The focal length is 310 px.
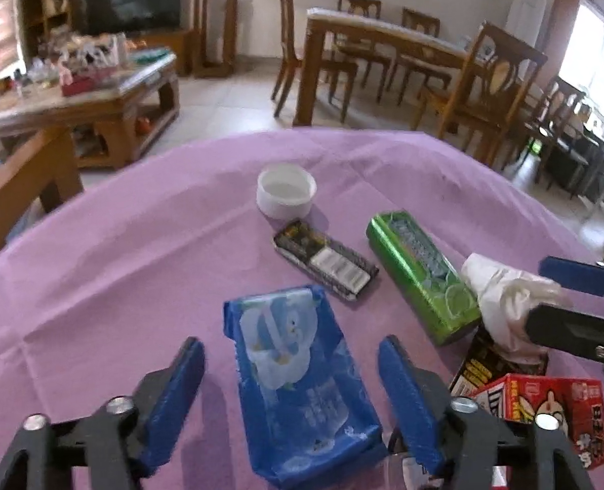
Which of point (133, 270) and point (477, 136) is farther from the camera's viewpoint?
point (477, 136)

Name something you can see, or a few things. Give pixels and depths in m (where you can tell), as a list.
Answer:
- purple cloth [109,293]: 0.146 m
- white cup [286,192]
- black blister strip [327,260]: 0.180 m
- green Doublemint pack [423,278]: 0.163 m
- blue wrapper pack [302,384]: 0.105 m

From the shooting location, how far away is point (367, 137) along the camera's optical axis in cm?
30.1

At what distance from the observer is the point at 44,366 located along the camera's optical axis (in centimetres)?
10.8

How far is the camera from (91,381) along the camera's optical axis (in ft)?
0.365

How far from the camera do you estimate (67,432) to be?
0.056m

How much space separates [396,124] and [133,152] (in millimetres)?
1854

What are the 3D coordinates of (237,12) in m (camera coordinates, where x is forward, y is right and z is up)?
(2.476, -0.608, 2.355)

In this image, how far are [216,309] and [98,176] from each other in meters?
1.660

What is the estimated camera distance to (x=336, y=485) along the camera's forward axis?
100mm

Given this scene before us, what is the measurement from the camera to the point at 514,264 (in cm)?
21.0

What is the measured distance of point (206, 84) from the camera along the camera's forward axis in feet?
7.892

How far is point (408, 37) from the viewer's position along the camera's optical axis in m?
1.413

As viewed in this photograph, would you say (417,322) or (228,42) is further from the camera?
(228,42)

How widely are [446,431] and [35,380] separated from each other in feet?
0.576

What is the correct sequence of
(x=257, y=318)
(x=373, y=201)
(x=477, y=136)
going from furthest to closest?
(x=477, y=136) > (x=373, y=201) > (x=257, y=318)

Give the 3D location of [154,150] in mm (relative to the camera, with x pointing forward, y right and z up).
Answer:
(1587, -827, 550)

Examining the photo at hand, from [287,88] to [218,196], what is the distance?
2.080m
